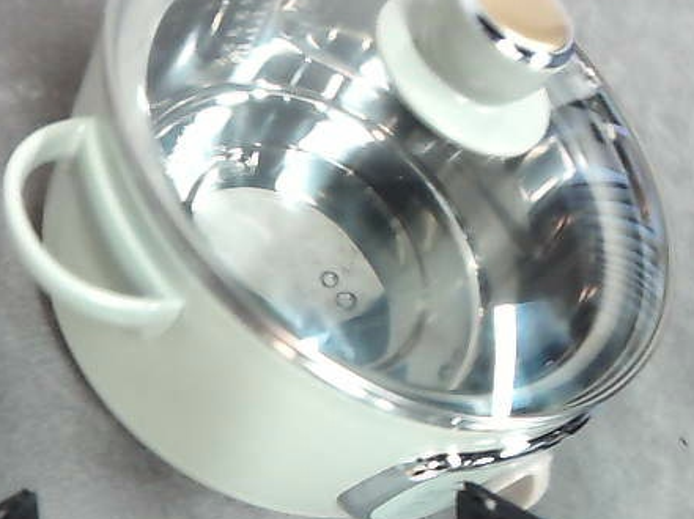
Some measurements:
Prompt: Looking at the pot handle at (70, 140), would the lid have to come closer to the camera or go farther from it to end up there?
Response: closer

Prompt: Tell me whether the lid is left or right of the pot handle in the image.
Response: right

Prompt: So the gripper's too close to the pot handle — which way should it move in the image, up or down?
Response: down

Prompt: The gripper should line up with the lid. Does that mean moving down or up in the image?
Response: up

